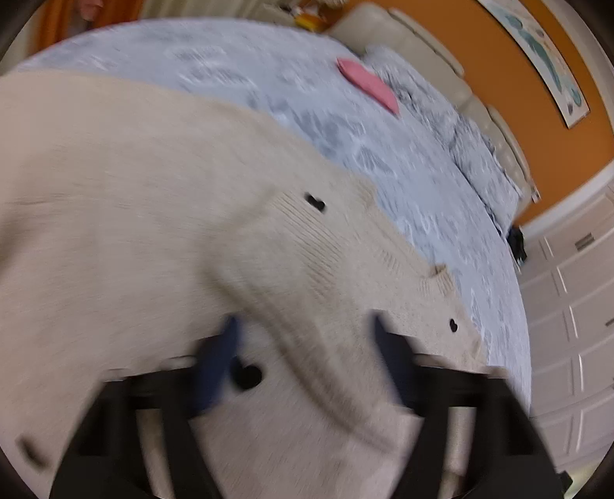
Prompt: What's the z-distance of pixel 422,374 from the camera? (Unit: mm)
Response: 69 mm

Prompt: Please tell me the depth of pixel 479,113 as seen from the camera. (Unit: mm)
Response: 1064 mm

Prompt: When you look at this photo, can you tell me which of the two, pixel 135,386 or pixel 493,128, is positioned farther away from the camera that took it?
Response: pixel 493,128

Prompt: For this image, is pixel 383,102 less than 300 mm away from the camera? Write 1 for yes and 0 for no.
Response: 0

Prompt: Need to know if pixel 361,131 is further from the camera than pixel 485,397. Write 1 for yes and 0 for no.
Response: 1

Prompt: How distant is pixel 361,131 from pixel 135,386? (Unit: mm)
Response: 424 mm

